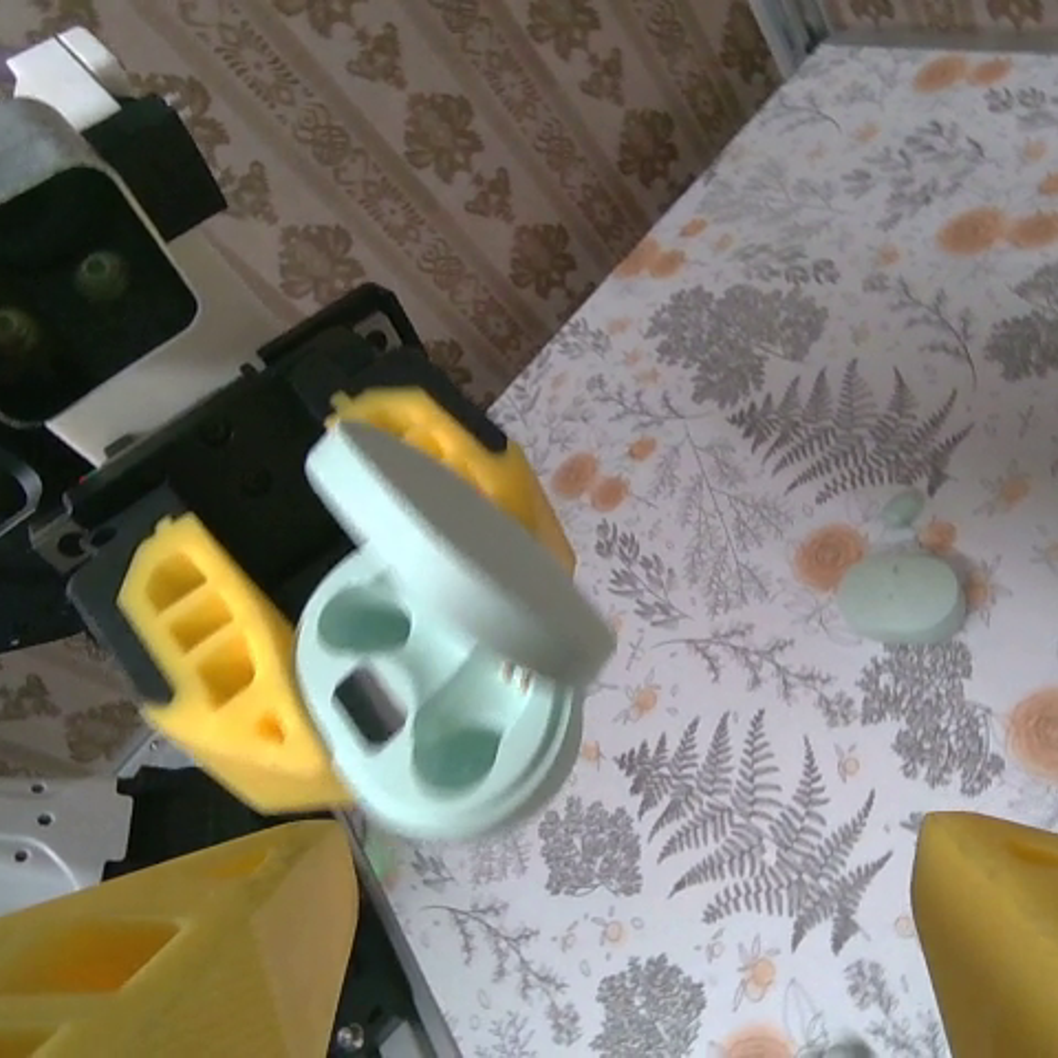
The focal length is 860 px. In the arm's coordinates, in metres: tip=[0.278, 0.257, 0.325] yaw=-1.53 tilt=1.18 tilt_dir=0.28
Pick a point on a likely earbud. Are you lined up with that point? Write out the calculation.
Likely earbud: pixel (900, 596)
Going straight down, the gripper lands: below the image
Offset right in the image: about -0.009 m
Offset up in the image: about 0.197 m
Image right, in the arm's axes = (cos(yaw), sin(yaw)) = (cos(-1.53), sin(-1.53)) = (0.041, -0.999)
Image up, in the arm's axes = (-sin(yaw), cos(yaw)) = (0.999, 0.041)
Move = offset right * image right + offset up * image up = -0.009 * (0.041, -0.999) + 0.197 * (0.999, 0.041) = (0.196, 0.017) m
Goal = tip + move = (0.278, 0.257) + (0.196, 0.017) = (0.474, 0.274) m
Distance to move = sqrt(0.196^2 + 0.017^2) = 0.197 m
Lined up (within 0.02 m)? 0.197 >= 0.02, so no
